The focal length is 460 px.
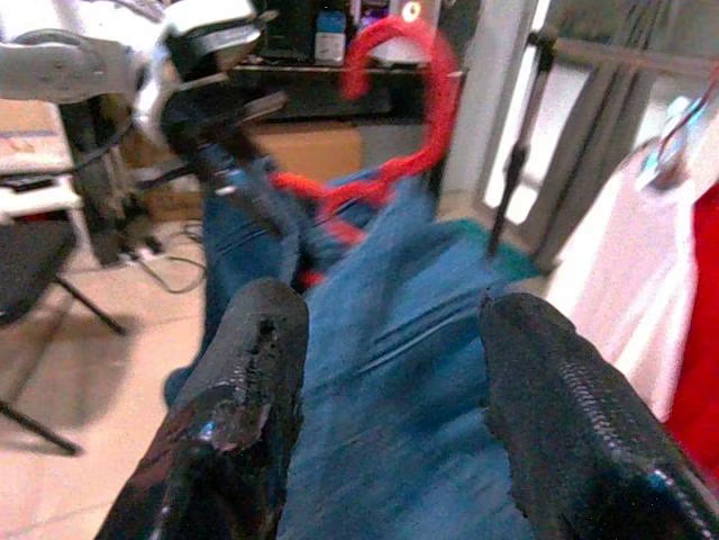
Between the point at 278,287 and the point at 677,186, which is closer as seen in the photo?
the point at 278,287

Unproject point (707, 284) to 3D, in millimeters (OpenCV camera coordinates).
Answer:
(384, 22, 495)

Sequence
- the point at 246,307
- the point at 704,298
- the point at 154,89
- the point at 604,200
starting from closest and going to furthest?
the point at 246,307
the point at 154,89
the point at 704,298
the point at 604,200

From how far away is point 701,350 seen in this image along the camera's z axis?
482mm

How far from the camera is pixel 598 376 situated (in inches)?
2.56

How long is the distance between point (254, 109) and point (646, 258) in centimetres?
47.2

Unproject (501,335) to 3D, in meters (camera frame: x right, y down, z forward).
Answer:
(0.028, 0.014, 0.089)

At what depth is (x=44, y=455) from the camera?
963 millimetres

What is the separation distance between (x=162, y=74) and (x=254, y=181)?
0.265ft

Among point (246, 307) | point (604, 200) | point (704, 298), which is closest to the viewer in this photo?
point (246, 307)

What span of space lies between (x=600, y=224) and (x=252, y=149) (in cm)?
66.3

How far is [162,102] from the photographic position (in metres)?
0.266

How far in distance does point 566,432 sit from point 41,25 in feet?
1.141

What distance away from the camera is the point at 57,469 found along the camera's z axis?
942 mm

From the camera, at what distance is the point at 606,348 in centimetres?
55.7

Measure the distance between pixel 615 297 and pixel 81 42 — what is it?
2.028 feet

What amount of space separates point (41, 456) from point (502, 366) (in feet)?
3.910

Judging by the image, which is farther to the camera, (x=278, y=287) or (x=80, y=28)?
(x=80, y=28)

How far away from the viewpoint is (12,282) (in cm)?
86.9

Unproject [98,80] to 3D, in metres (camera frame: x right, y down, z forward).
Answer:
(-0.169, -0.119, 0.291)

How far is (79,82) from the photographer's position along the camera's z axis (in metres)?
0.292

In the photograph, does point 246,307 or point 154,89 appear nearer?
point 246,307

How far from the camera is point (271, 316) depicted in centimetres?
7.7
